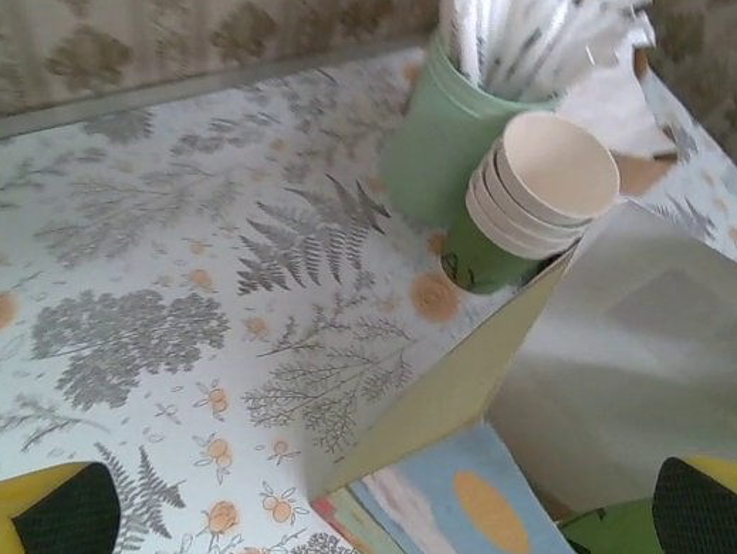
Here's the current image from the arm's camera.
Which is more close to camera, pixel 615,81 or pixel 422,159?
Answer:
pixel 422,159
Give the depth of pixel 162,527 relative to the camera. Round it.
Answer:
approximately 35 cm
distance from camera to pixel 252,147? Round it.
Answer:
approximately 50 cm
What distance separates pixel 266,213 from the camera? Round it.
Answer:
approximately 48 cm
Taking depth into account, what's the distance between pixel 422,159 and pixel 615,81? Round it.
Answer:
approximately 32 cm
